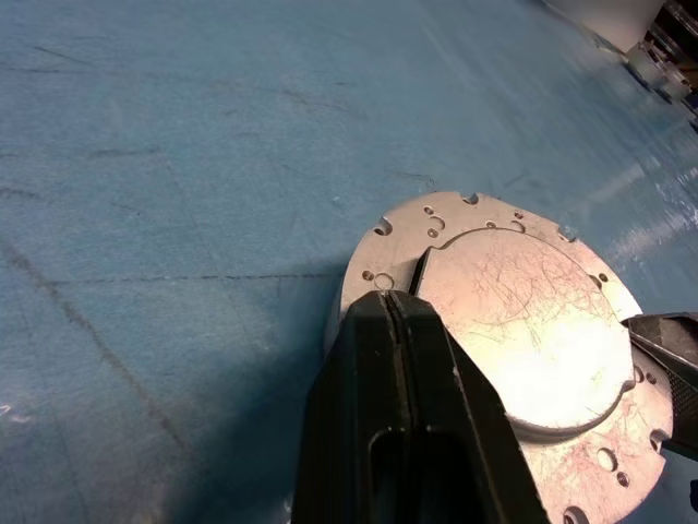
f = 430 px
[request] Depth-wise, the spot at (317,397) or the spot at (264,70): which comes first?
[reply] spot at (317,397)
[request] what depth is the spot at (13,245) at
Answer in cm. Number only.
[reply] 9.8
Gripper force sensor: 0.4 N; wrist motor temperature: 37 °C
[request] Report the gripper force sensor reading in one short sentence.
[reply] The gripper force sensor reads 0.4 N.
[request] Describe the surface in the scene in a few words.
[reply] Scuffed blue surface
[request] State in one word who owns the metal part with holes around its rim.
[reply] Unknown
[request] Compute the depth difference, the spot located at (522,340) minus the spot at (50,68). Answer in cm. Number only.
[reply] -2.4
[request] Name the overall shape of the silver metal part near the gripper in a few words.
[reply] Round, like a disc
